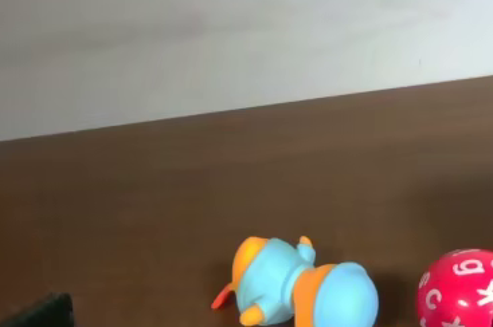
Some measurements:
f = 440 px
If this picture were rotated 180 degrees, would the blue-and-orange duck toy end up to the left or right of the red ball? Format: JSON
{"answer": "right"}
If the image were rotated 180 degrees, which side would the blue-and-orange duck toy be on, left or right? Format: JSON
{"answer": "left"}
If the red ball were slid straight up to the top edge of the photo, would it still be in the right half? Format: JSON
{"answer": "yes"}
